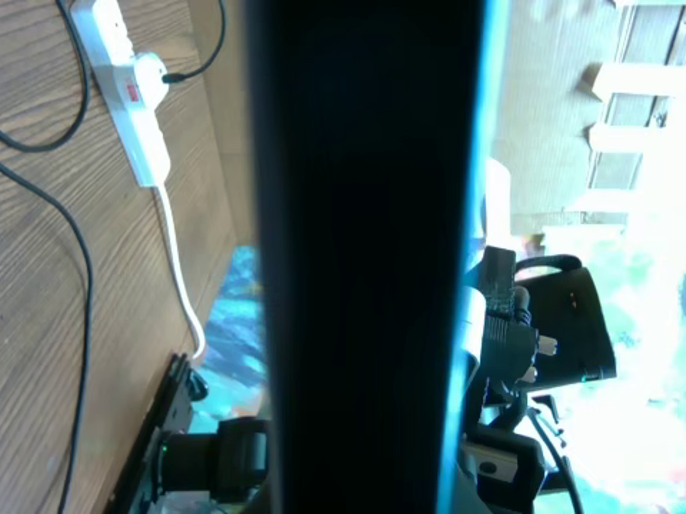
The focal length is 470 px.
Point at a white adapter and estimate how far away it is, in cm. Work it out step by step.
Pixel: (132, 72)
Endpoints: (105, 98), (163, 74)
Apparent size = √((163 − 105)² + (98 − 74)²) = 63 px
Physical size ≈ 6.5 cm
Depth = focal length × physical size / apparent size = 470 × 6.5 / 63 = 48.5 cm
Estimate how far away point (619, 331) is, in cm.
112.6
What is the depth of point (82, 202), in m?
0.447
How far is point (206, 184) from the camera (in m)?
0.814
